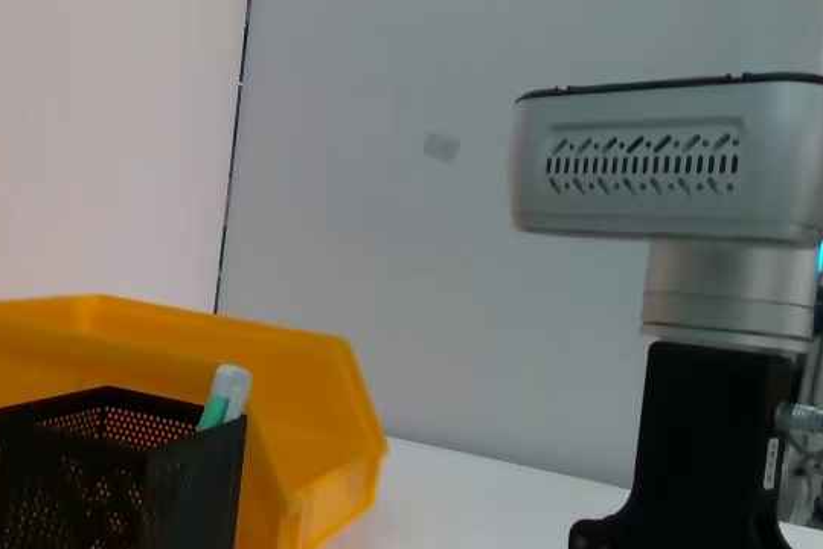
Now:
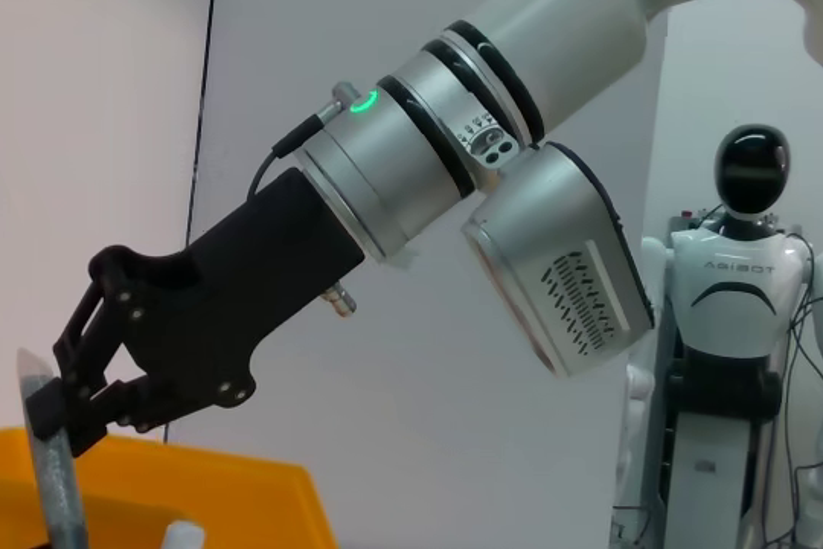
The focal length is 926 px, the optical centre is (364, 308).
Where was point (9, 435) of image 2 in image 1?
[70, 300]
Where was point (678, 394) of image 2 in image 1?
hidden
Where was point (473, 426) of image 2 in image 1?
[512, 315]
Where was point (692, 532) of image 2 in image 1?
hidden
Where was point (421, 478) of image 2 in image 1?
[460, 364]
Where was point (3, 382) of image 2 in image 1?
[62, 256]
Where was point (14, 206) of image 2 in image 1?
[70, 85]
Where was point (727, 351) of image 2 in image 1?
hidden
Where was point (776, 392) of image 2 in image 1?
out of view
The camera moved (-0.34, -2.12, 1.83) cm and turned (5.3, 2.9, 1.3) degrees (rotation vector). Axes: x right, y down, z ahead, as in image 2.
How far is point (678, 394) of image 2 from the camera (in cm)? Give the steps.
Match in image 1: hidden, so can't triangulate
Depth by eye ≈ 233.6 cm
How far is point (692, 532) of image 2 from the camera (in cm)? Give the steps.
Match in image 1: hidden, so can't triangulate
Depth by eye ≈ 240.5 cm
